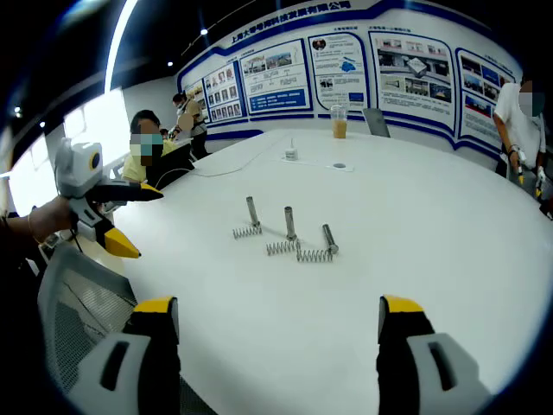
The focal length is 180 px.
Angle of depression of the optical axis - 33°
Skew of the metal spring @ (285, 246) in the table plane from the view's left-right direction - 10°
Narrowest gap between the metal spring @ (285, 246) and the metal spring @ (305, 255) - 1.0 cm
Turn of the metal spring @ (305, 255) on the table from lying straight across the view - 10°
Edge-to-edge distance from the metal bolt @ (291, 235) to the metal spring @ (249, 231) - 5.1 cm
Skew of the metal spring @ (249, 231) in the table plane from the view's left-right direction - 5°
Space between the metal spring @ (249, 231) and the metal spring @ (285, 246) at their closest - 4.1 cm
